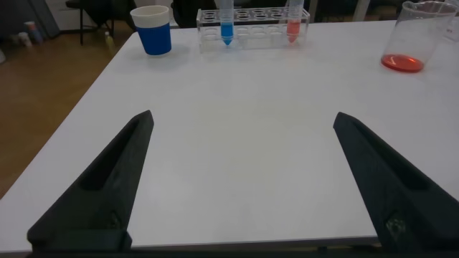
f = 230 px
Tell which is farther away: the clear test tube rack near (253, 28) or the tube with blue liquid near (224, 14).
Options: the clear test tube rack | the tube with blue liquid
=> the clear test tube rack
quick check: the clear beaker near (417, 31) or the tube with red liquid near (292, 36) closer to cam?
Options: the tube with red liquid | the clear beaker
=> the clear beaker
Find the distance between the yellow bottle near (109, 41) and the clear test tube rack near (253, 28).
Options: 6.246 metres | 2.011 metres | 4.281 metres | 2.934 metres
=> 2.011 metres
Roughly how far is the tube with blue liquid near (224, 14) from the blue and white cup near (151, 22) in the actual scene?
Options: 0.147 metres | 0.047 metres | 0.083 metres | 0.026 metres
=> 0.147 metres
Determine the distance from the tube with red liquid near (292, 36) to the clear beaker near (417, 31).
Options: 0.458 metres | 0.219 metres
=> 0.219 metres
